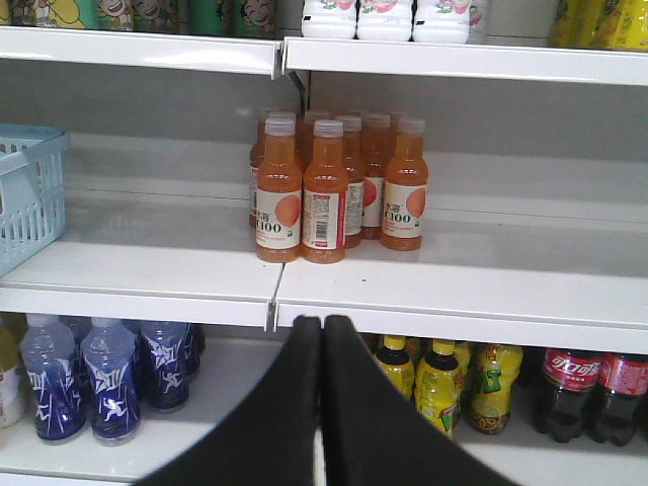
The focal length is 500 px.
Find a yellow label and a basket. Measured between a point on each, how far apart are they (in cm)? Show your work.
Yellow label: at (437, 390), depth ≈ 70.8 cm
Basket: at (32, 208), depth ≈ 66.7 cm
Gap across the image ≈ 60.1 cm
Depth gap = 70.8 - 66.7 = 4.1 cm
Total distance = √(gap across the image² + depth gap²) = √(60.1² + 4.1²) = 60.2 cm
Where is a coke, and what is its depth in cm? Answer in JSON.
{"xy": [570, 370], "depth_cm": 76.2}
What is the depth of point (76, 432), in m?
0.78
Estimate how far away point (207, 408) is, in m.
0.85
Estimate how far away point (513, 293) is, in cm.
65.6
